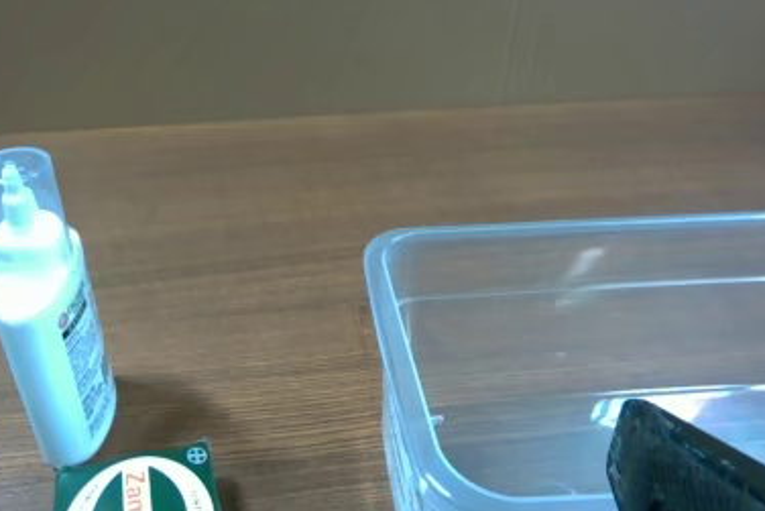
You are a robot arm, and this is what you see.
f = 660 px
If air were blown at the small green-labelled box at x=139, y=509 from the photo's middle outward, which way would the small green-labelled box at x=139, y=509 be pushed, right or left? left
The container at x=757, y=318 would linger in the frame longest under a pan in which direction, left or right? right
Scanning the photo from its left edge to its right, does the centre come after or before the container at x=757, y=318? before
